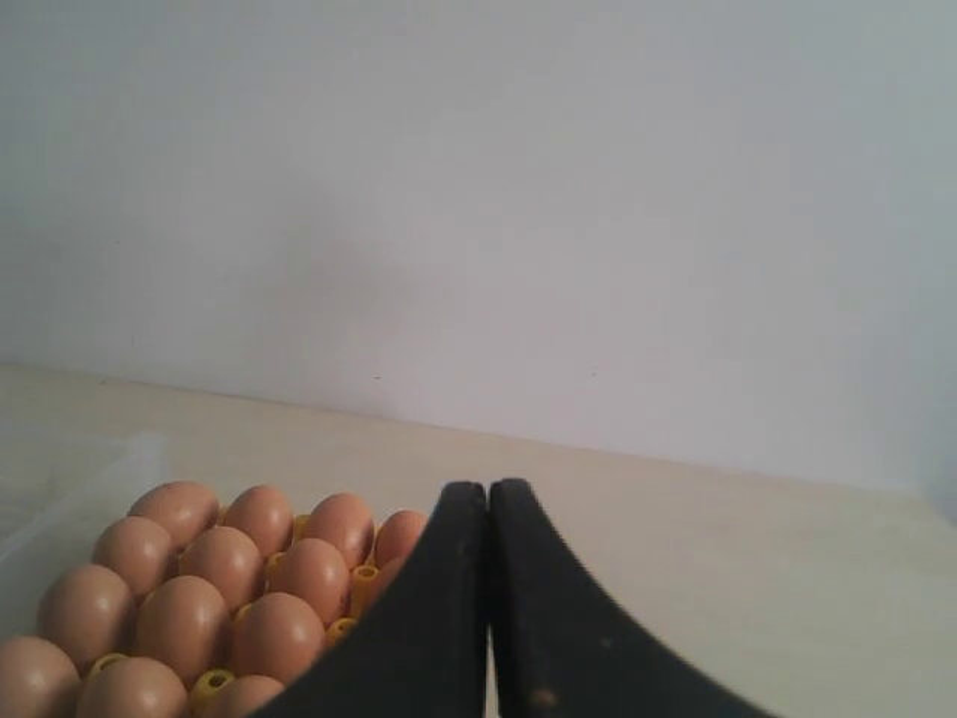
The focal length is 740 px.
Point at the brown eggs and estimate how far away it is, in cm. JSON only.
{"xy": [226, 575], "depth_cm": 38.3}
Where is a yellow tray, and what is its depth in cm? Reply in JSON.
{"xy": [362, 588], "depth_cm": 41.0}
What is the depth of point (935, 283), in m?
0.65
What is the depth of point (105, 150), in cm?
67.4
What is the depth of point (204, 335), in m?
0.73
